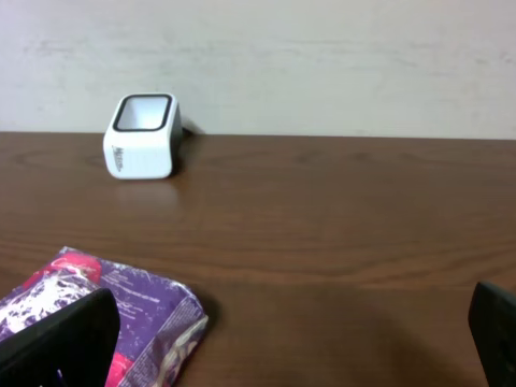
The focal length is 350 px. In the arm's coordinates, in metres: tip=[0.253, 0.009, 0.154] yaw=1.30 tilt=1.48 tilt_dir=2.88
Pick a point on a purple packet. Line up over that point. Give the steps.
Purple packet: at (163, 318)
Where the gripper would land: below the picture
Offset right in the picture ≈ -0.081 m
Offset up in the picture ≈ 0.085 m
Picture right, in the arm's axes = (cos(yaw), sin(yaw)) = (cos(1.30), sin(1.30)) = (0.267, 0.964)
Picture up, in the arm's axes = (-sin(yaw), cos(yaw)) = (-0.964, 0.267)
Move = offset right * picture right + offset up * picture up = -0.081 * (0.267, 0.964) + 0.085 * (-0.964, 0.267) = (-0.104, -0.055) m
New position = tip + move = (0.253, 0.009) + (-0.104, -0.055) = (0.149, -0.046) m
Length of the move = sqrt((-0.104)^2 + (-0.055)^2) = 0.118 m
Lined up before moving (within 0.02 m)? 0.118 >= 0.02, so no
